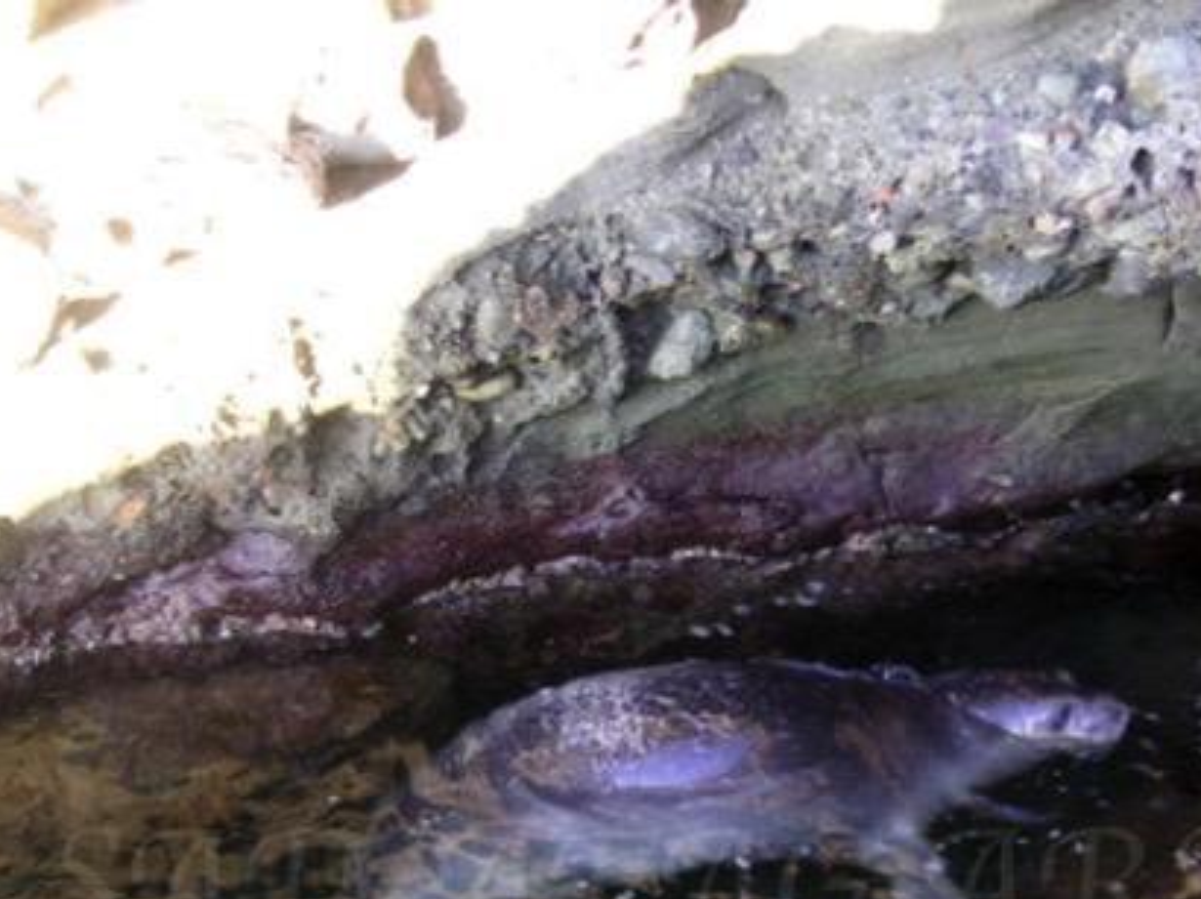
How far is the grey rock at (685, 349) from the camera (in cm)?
505.9
